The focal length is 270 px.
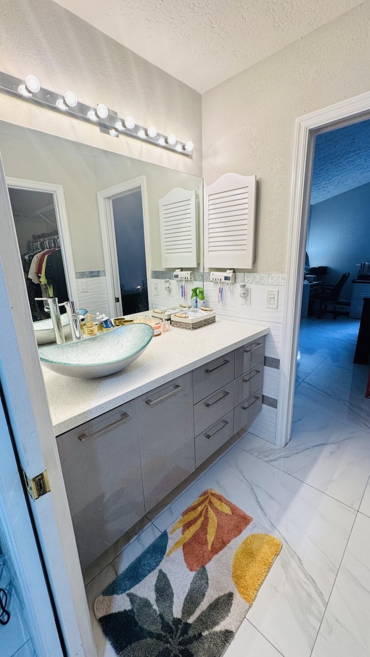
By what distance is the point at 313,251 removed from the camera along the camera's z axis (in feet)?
22.6

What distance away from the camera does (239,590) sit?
1.10 meters

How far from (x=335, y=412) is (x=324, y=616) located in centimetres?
154

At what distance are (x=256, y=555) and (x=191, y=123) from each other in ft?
8.24

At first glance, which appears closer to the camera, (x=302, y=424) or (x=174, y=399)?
(x=174, y=399)

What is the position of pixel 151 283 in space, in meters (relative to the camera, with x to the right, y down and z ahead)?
(-0.24, -0.32, 1.87)

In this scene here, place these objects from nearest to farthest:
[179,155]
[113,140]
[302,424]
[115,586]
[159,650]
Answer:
[159,650] → [115,586] → [113,140] → [179,155] → [302,424]

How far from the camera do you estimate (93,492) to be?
0.97m

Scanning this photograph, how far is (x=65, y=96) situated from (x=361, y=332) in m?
3.50

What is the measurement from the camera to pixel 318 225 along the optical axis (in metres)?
6.60

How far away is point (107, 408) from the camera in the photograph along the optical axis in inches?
36.7

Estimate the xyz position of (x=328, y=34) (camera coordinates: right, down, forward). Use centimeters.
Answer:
(69, -142, 128)

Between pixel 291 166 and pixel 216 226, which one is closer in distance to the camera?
pixel 291 166

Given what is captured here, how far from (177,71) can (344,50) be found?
882 mm

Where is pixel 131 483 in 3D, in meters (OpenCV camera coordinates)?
(-0.22, 0.64, 1.10)

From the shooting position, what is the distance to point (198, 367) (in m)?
1.30

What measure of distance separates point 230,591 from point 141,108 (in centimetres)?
240

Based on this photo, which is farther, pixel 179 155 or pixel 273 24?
pixel 179 155

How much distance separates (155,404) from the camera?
1131 millimetres

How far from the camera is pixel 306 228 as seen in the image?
160 cm

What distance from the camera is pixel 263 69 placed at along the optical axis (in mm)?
1516

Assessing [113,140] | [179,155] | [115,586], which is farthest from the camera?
[179,155]

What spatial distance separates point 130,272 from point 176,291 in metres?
0.44
